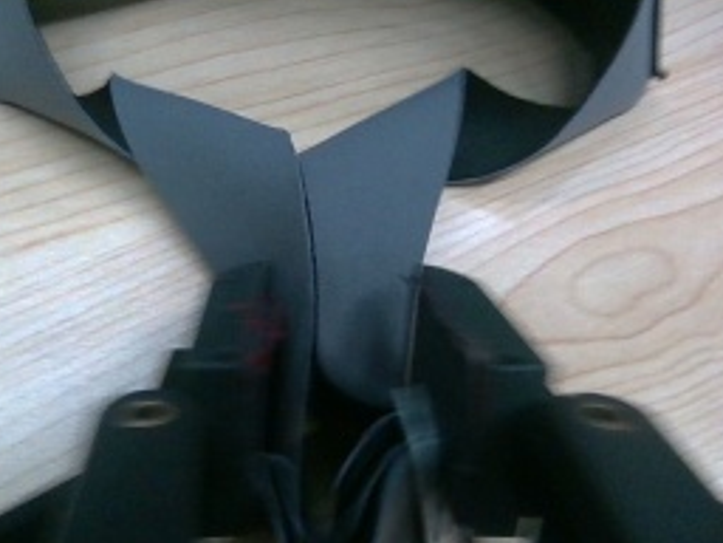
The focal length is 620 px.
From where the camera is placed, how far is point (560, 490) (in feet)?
0.218

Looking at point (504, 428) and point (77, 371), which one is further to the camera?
point (77, 371)

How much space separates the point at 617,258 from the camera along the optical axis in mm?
134

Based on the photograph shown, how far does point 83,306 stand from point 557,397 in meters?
0.086

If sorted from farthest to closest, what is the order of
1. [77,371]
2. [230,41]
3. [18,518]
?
[230,41], [77,371], [18,518]

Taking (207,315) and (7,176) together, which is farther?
(7,176)

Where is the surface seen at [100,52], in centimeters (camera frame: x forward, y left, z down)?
(14.7, 6.5, -5.4)

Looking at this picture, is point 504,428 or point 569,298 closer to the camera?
point 504,428

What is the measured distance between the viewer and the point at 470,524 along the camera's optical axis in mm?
78

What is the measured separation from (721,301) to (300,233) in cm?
8.8

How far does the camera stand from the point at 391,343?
0.331 feet

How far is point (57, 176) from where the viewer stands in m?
0.127

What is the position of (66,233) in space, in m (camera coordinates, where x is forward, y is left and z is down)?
(0.120, 0.061, -0.008)

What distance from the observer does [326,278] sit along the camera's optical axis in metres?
0.100

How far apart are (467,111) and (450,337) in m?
0.075

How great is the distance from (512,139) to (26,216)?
0.105 meters

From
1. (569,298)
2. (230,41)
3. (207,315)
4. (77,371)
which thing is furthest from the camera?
(230,41)

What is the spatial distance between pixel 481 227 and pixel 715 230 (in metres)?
0.051

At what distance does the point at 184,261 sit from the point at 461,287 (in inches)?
2.08

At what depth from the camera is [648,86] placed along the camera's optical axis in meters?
0.164

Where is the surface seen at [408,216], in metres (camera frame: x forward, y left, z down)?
(0.108, -0.008, -0.009)

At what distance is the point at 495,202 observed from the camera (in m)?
0.138

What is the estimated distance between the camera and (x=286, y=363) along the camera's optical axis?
9.3 centimetres
